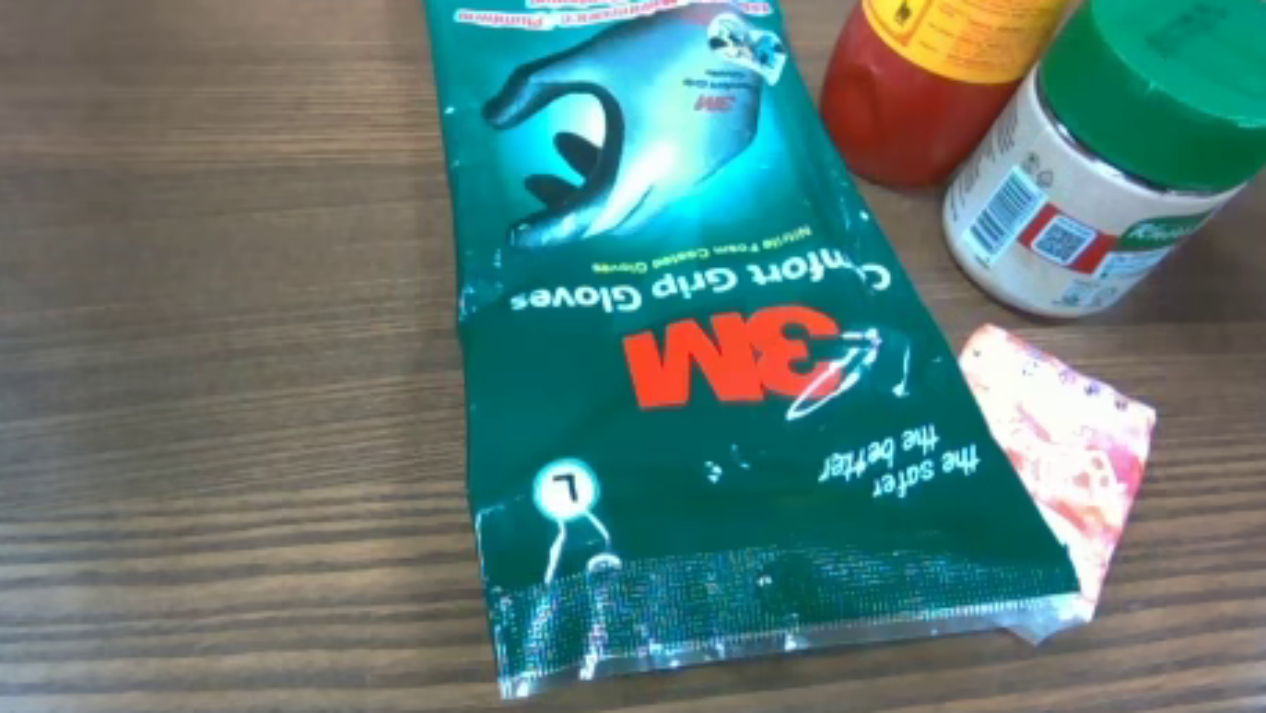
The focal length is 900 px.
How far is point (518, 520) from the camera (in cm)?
21.5
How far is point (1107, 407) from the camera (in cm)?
24.6
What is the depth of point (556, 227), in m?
0.269
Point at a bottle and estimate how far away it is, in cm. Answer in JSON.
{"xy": [1176, 87], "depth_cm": 23.0}
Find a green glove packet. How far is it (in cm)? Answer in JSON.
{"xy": [747, 493], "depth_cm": 22.0}
